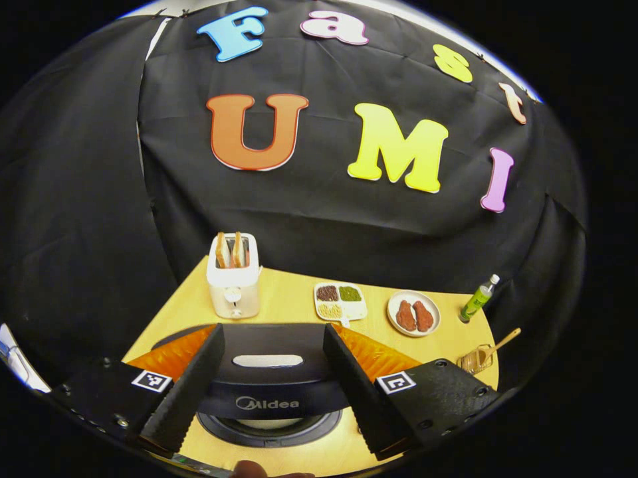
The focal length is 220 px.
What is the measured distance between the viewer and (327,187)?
25.34 inches

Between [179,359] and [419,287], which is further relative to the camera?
[419,287]

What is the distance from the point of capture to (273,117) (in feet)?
1.741

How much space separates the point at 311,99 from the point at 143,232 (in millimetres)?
793

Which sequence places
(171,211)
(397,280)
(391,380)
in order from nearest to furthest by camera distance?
1. (391,380)
2. (171,211)
3. (397,280)

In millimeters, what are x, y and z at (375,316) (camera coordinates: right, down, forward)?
(163, 236, 532)

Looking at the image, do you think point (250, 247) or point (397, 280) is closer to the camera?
point (250, 247)

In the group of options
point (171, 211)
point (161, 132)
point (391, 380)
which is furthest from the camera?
point (171, 211)

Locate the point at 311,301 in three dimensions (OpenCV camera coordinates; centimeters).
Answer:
(-1.7, 19.5, 55.7)

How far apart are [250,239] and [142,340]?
0.423 metres

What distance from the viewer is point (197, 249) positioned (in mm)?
757

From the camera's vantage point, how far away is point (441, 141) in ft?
1.832

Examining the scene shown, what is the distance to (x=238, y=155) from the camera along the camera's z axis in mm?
579

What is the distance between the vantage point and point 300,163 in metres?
0.605

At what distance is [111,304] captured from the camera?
1.561 ft

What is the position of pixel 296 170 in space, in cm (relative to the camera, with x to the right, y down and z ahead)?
(-6.2, -23.7, 61.5)

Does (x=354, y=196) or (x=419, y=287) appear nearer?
(x=354, y=196)

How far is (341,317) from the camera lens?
0.502 m

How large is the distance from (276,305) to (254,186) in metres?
0.415

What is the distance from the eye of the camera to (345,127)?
554mm

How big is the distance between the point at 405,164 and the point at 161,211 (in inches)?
35.33

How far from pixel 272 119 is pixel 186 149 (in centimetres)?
30.7

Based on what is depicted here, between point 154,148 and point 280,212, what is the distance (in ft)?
1.735
